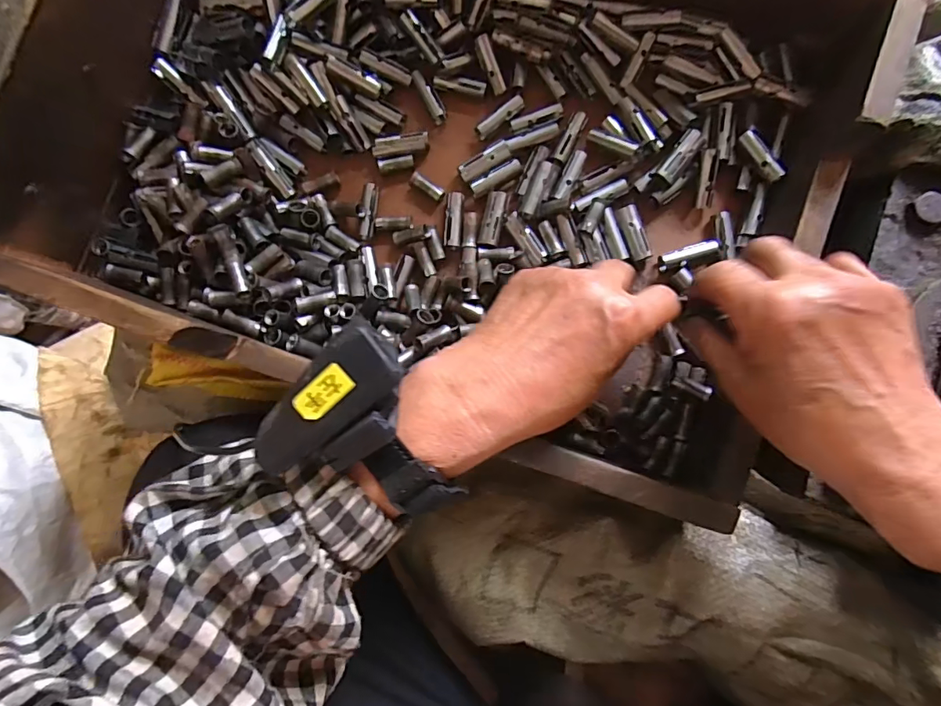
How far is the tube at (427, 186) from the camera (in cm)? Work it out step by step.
Edge pixels: (411, 176), (443, 198)
Physical span ~ 2.7 cm
Span in pixels = sqrt((443 - 411)**2 + (198 - 176)**2) = 39 px
Focal length ~ 490 px
Distance = focal length * physical span / span in pixels = 490 * 2.7 / 39 = 33.9 cm
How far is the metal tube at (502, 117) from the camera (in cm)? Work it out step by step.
Edge pixels: (477, 135), (523, 98)
Physical span ~ 4.0 cm
Span in pixels = sqrt((523 - 477)**2 + (135 - 98)**2) = 59 px
Distance = focal length * physical span / span in pixels = 490 * 4.0 / 59 = 33.2 cm
